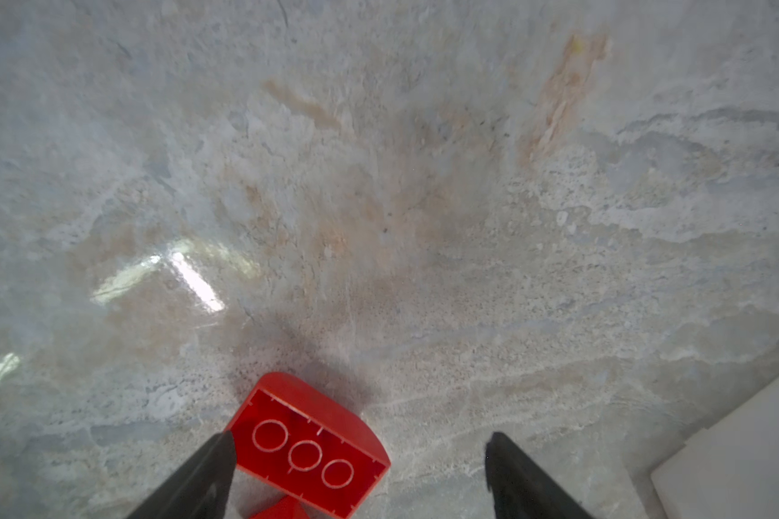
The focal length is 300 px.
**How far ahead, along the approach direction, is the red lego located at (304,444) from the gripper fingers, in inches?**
~0.6 in

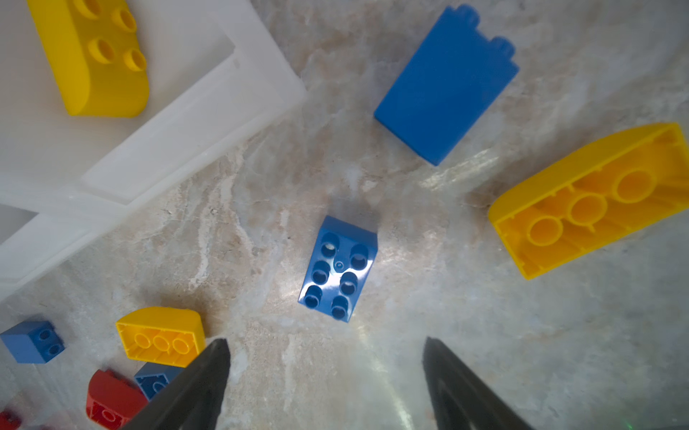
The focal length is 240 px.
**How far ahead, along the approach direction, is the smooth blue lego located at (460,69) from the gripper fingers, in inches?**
~1.3 in

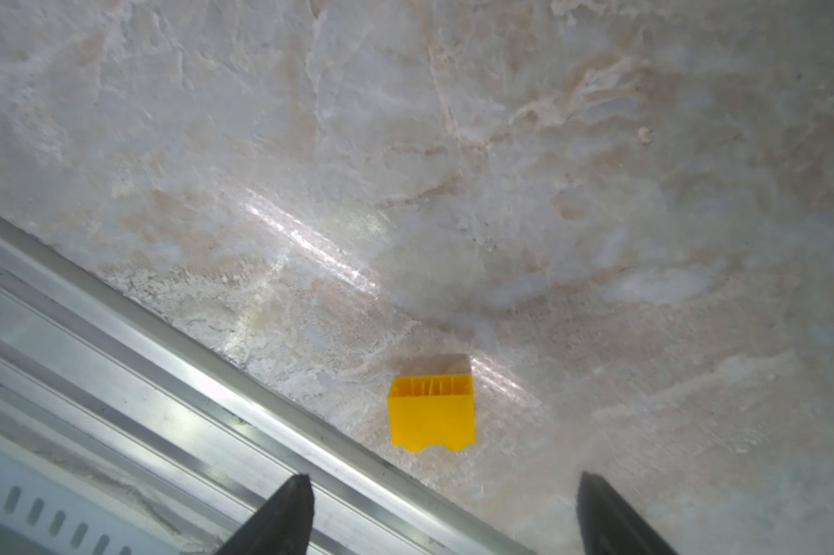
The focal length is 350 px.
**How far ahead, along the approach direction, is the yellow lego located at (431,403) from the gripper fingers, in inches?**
~1.4 in

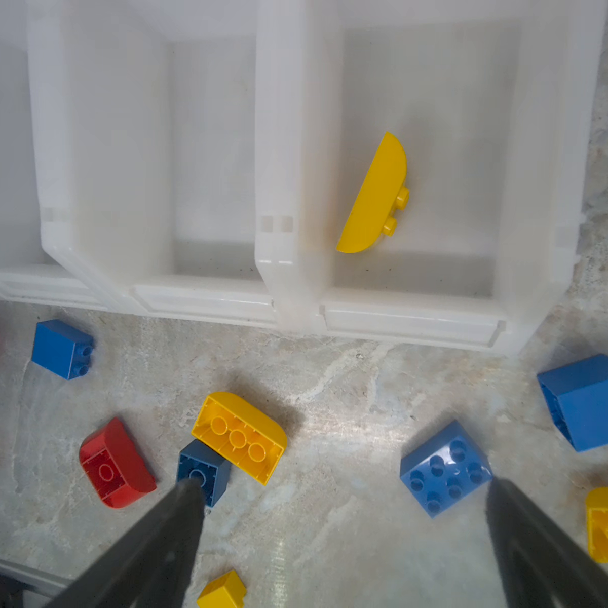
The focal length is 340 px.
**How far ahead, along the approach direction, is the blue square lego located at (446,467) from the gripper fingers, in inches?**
~3.4 in

